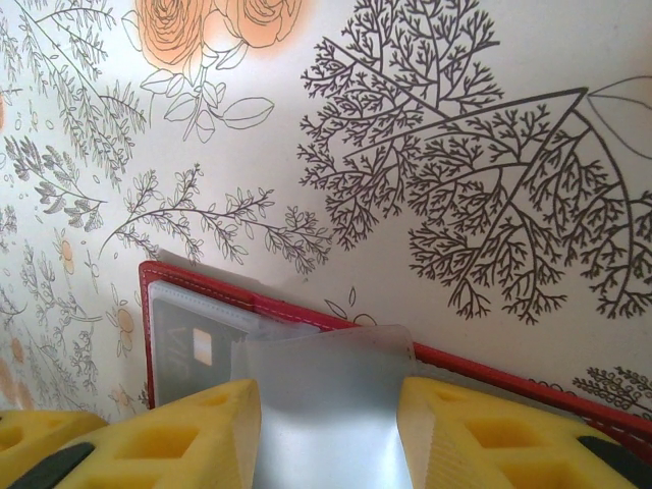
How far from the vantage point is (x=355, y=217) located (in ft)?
0.322

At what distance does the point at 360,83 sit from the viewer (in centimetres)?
9.1

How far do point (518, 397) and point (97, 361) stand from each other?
0.200 meters

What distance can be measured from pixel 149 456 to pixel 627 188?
0.310 feet

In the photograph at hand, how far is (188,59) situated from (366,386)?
0.110 metres

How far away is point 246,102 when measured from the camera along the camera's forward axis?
0.370 feet

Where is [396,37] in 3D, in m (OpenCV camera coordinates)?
(0.014, -0.044, 0.084)

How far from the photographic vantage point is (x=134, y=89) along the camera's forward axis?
14.3 cm

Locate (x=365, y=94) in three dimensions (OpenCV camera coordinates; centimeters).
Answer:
(0.8, -3.4, 9.1)

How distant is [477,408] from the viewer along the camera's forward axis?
73 mm

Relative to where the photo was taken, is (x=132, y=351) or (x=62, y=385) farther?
(x=62, y=385)

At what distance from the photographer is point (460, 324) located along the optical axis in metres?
0.087

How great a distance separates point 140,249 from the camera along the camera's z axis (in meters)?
0.159

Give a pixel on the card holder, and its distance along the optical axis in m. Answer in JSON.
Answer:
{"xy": [204, 281], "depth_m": 0.135}

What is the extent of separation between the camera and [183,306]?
134mm

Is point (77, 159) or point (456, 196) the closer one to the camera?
point (456, 196)

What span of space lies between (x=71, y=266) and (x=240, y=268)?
127 millimetres

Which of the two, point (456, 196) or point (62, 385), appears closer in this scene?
point (456, 196)
